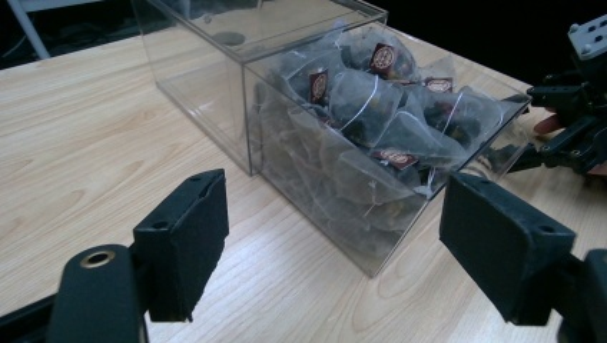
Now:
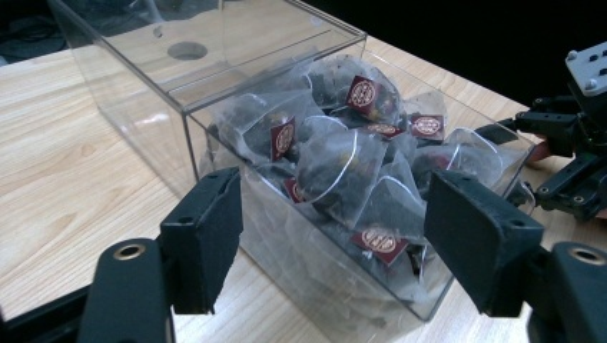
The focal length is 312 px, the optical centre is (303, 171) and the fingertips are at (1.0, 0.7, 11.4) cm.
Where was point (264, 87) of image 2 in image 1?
[302, 49]
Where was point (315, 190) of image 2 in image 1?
[344, 120]
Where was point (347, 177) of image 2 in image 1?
[369, 111]
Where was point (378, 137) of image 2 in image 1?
[395, 86]
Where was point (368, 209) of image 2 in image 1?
[386, 136]
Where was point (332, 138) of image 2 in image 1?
[357, 84]
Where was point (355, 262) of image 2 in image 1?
[375, 163]
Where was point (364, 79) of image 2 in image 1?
[385, 45]
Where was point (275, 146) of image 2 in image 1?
[312, 91]
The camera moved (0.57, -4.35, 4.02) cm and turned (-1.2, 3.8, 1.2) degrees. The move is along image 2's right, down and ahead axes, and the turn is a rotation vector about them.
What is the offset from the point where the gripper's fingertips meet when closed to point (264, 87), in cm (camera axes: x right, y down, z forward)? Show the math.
Match in image 1: (302, 49)
Lens distortion: small
Corrected for the turn = (302, 49) rotated by (1.2, -3.8, -1.2) degrees = (279, 41)
Disparity in y = 41 - 87 = -46 px
Pixels from centre = 41 - 171 = -130 px
Depth = (focal length * move down - pixels from centre * move ahead) / disparity = (312 * (-4.35) - (-130) * 4.02) / (-46) = (-1357.2 - (-522.6)) / (-46) = -834.6 / (-46) = 18.1 cm
Right of the camera = (x - centre x) * depth / focal length = (264 - 303) * 18.1 / 312 = -2.3 cm
Down from the camera = (y - centre y) * depth / focal length = (87 - 171) * 18.1 / 312 = -4.9 cm
From the fingertips = (right, down, depth) - fingertips = (-2.3, -4.9, 18.1) - (1.0, 0.7, 11.4) = (-3.3, -5.6, 6.7) cm
Between the fingers? no
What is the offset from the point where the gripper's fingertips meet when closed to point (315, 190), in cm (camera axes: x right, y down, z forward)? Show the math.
Match in image 1: (344, 120)
Lens distortion: small
Corrected for the turn = (344, 120) rotated by (1.2, -3.8, -1.2) degrees = (322, 113)
Disparity in y = 113 - 190 = -77 px
Pixels from centre = 113 - 171 = -58 px
Depth = (focal length * move down - pixels from centre * move ahead) / disparity = (312 * (-4.35) - (-58) * 4.02) / (-77) = (-1357.2 - (-233.16)) / (-77) = -1124.04 / (-77) = 14.6 cm
Right of the camera = (x - centre x) * depth / focal length = (315 - 303) * 14.6 / 312 = 0.6 cm
Down from the camera = (y - centre y) * depth / focal length = (190 - 171) * 14.6 / 312 = 0.9 cm
From the fingertips = (right, down, depth) - fingertips = (0.6, 0.9, 14.6) - (1.0, 0.7, 11.4) = (-0.4, 0.2, 3.2) cm
Between the fingers? no
